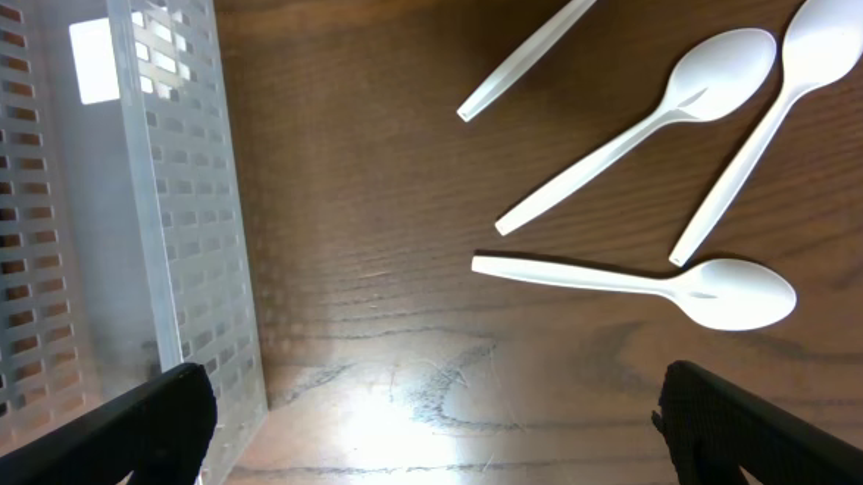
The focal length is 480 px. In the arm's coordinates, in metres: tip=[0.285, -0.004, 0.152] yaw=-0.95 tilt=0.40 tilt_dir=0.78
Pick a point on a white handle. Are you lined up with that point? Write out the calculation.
White handle: pixel (731, 182)
Going straight down, the gripper lands at: (450, 282)
Offset right in the picture ≈ 0.142 m
Offset up in the picture ≈ 0.053 m
Picture right, in the arm's axes = (cos(yaw), sin(yaw)) = (cos(-0.95), sin(-0.95)) = (0.582, -0.813)
Picture up, in the arm's axes = (-sin(yaw), cos(yaw)) = (0.813, 0.582)
Move = offset right × picture right + offset up × picture up = 0.142 × (0.582, -0.813) + 0.053 × (0.813, 0.582) = (0.126, -0.085) m
New position = tip + move = (0.285, -0.004) + (0.126, -0.085) = (0.411, -0.089) m
Distance to move = √(0.126² + (-0.085)²) = 0.152 m
Lined up (within 0.02 m)? 0.152 ≥ 0.02, so no
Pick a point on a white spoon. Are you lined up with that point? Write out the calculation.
White spoon: pixel (734, 296)
Going straight down, the gripper lands at: (450, 282)
Offset right in the picture ≈ 0.146 m
Offset up in the picture ≈ -0.005 m
Picture right, in the arm's axes = (cos(yaw), sin(yaw)) = (cos(-0.95), sin(-0.95)) = (0.582, -0.813)
Picture up, in the arm's axes = (-sin(yaw), cos(yaw)) = (0.813, 0.582)
Move = offset right × picture right + offset up × picture up = 0.146 × (0.582, -0.813) + (-0.005) × (0.813, 0.582) = (0.081, -0.122) m
New position = tip + move = (0.285, -0.004) + (0.081, -0.122) = (0.366, -0.126) m
Distance to move = √(0.081² + (-0.122)²) = 0.146 m
Lined up (within 0.02 m)? 0.146 ≥ 0.02, so no
